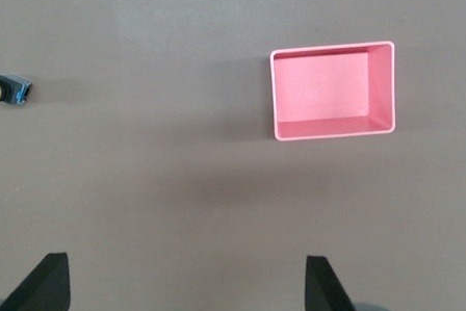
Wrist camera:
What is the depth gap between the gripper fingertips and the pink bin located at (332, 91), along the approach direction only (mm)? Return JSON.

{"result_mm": 385}

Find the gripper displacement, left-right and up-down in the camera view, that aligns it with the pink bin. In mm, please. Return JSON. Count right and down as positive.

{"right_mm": 168, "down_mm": -53}

